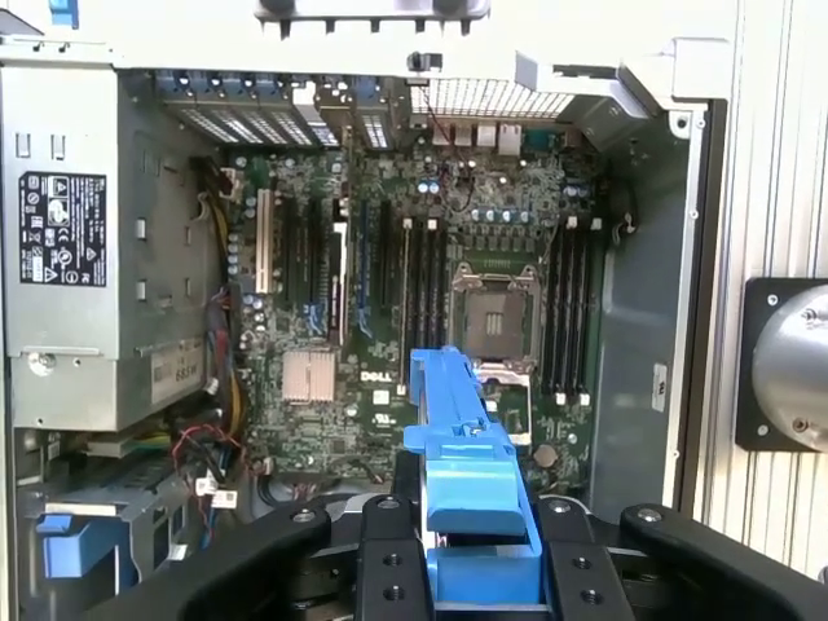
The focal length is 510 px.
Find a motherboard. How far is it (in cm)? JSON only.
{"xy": [369, 258], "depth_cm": 44.4}
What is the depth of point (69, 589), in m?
0.356
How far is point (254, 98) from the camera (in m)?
0.328
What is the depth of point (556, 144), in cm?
43.6
